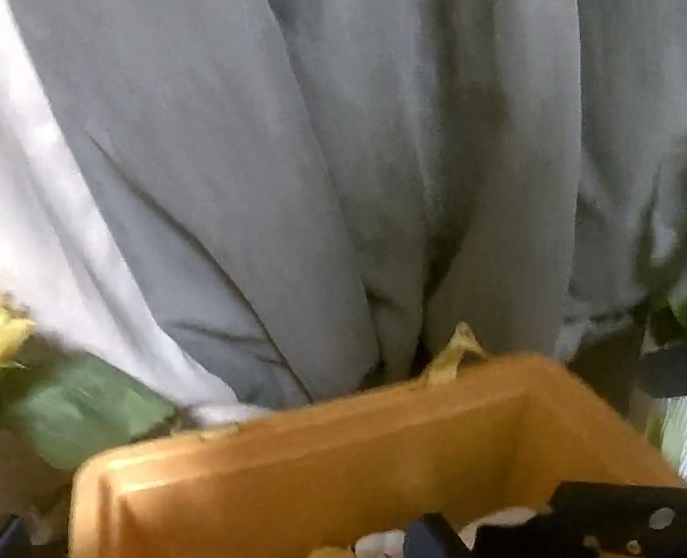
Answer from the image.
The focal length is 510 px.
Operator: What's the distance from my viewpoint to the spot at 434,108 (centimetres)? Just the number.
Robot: 32.5
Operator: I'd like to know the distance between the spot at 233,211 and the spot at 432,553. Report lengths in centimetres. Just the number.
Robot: 22.3
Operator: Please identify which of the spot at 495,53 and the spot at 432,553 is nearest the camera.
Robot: spot at 432,553
